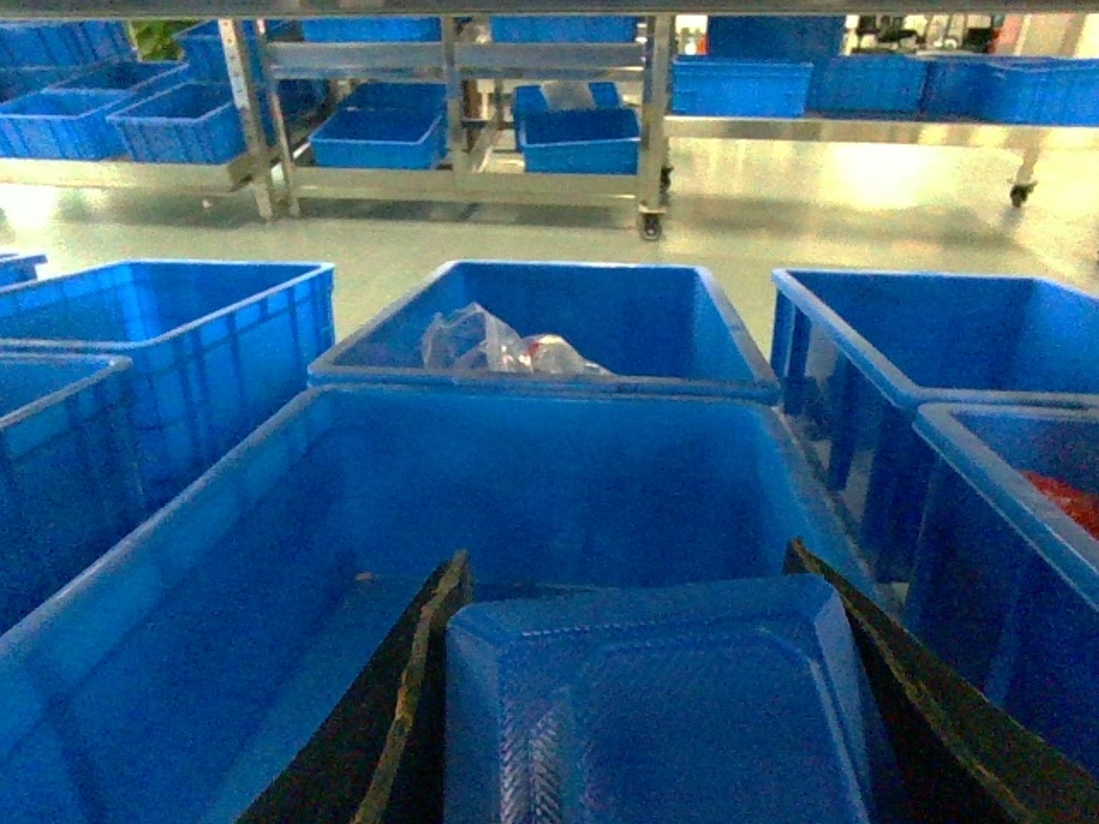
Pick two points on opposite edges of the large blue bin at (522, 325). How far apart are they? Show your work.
Actual span ≈ 34.3 cm
Endpoints: (373, 319), (749, 335)
Span in the image = sqrt((749 - 373)^2 + (335 - 319)^2) = 376 px
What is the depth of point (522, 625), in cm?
7.2
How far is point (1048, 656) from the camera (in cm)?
32.5
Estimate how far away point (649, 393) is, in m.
0.48
